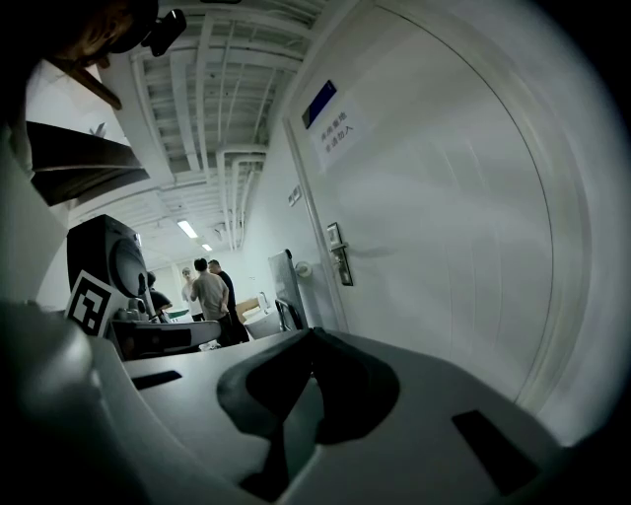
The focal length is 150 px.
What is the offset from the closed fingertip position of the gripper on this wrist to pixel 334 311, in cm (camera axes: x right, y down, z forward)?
(13.6, 31.3, 80.9)

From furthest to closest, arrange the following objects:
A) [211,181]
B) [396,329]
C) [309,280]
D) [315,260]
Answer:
1. [211,181]
2. [309,280]
3. [315,260]
4. [396,329]

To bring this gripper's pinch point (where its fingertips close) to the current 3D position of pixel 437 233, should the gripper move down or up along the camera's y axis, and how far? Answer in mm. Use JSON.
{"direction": "up", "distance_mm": 114}

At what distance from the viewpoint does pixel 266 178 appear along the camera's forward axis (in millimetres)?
1492

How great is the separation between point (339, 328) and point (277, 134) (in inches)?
63.04

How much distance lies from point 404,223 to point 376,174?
0.675 ft

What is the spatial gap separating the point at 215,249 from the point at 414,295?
17.880 feet

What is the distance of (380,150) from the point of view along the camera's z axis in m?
0.438

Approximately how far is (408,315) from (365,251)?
12.15 inches

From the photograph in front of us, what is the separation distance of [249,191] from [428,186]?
2319 millimetres

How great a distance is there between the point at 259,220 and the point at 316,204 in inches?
60.34

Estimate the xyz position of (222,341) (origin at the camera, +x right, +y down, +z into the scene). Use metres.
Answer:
(-1.298, 1.236, 1.727)

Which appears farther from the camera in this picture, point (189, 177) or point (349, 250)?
point (189, 177)

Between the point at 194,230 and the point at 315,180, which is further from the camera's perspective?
the point at 194,230

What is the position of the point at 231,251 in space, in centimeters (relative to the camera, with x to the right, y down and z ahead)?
(-279.1, -10.3, 462.2)

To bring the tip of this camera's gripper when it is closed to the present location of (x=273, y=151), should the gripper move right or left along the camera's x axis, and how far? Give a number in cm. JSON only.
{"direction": "left", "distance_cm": 37.5}

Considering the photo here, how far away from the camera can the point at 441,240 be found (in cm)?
35.7

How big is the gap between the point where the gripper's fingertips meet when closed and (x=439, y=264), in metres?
0.468

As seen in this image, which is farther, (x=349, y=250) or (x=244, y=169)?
(x=244, y=169)

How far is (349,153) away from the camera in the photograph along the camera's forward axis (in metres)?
0.544

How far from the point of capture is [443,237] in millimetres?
351

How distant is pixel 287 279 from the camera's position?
105.7 centimetres

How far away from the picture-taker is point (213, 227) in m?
3.390

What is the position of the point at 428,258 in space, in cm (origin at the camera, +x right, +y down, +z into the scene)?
(35.6, 1.5, 40.0)

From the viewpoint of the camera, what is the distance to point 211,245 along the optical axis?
4.272m

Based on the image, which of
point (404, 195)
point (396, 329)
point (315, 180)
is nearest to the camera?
point (404, 195)

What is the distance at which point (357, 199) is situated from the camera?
0.581 meters
